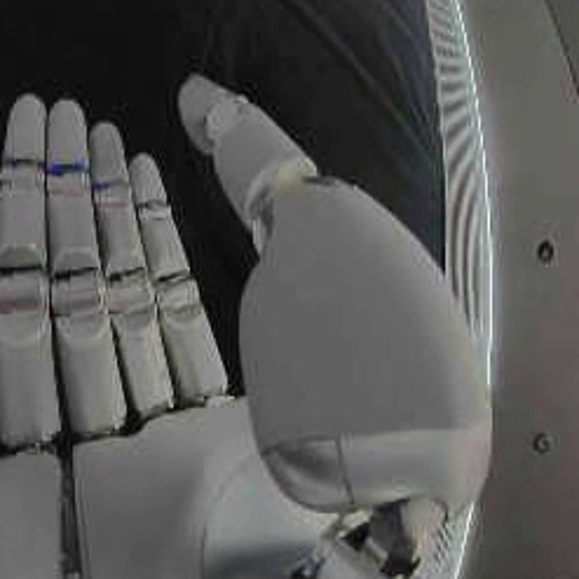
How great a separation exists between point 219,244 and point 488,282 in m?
1.222

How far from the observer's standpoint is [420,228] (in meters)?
1.160

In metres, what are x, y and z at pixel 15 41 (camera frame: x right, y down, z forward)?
(-0.444, -0.315, 0.320)

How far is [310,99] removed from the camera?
0.802m

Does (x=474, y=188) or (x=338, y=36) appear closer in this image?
(x=338, y=36)

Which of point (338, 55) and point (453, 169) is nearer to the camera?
point (338, 55)

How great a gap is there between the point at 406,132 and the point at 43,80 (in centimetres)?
118.0

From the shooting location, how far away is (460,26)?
4.723ft

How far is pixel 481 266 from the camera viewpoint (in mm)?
1298

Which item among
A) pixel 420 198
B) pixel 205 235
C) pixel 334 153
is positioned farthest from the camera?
pixel 420 198

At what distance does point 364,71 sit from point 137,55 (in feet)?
2.566

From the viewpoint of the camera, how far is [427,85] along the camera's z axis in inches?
52.27

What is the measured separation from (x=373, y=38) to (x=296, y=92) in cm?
53.4

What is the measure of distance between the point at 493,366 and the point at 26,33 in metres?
1.704

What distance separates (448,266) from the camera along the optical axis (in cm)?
125.2

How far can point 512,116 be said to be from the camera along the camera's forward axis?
4.116ft

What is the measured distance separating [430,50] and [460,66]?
0.181m

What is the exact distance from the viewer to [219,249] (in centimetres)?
61.7

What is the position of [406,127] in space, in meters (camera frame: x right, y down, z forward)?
(0.472, -0.482, 1.141)

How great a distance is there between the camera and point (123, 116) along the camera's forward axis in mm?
476

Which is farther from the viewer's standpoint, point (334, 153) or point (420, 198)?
point (420, 198)

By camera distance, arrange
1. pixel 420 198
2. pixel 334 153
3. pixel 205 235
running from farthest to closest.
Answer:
pixel 420 198 > pixel 334 153 > pixel 205 235

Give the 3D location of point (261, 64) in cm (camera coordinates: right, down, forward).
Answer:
(-5.8, -43.7, 69.3)
